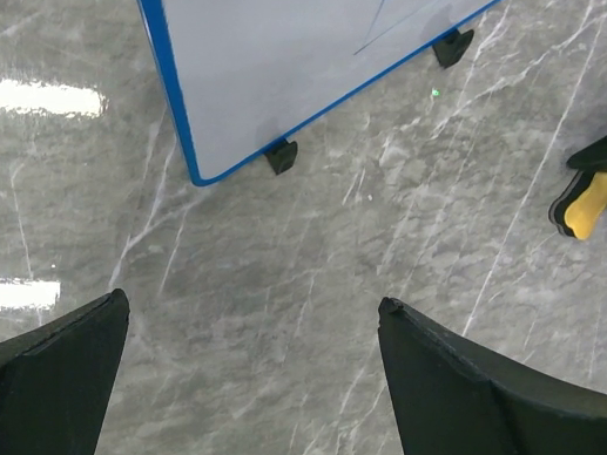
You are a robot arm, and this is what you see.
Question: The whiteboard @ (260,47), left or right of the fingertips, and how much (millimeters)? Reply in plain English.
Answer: 1 millimeter to the right, roughly.

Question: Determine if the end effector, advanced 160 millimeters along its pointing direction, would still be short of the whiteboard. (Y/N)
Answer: N

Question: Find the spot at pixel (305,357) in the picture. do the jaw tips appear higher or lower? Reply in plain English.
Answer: In the picture, the jaw tips appear higher than the spot at pixel (305,357).

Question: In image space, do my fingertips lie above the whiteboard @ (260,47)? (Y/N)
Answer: N.

